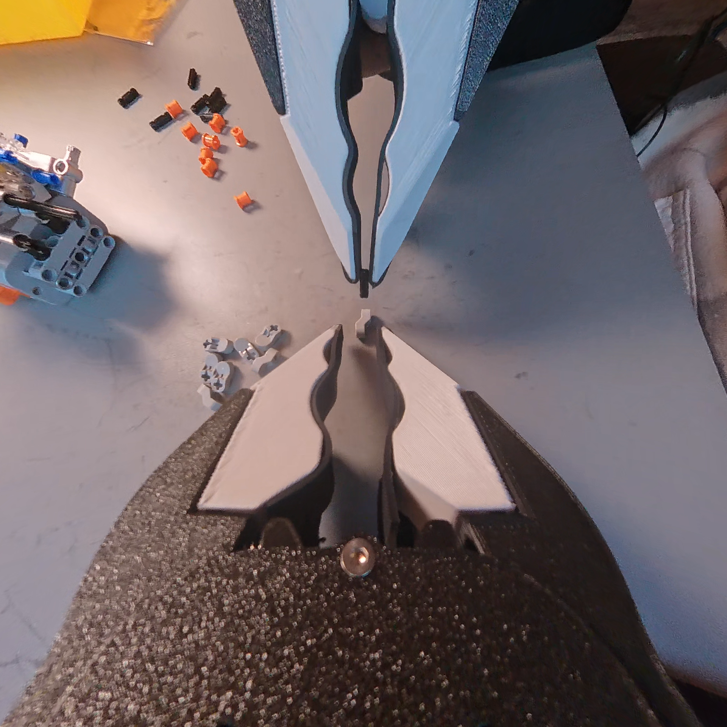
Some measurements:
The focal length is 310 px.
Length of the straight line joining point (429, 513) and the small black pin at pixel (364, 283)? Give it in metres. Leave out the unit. 0.106
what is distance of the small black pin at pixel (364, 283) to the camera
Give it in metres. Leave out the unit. 0.144
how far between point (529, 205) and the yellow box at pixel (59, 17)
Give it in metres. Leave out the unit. 0.357
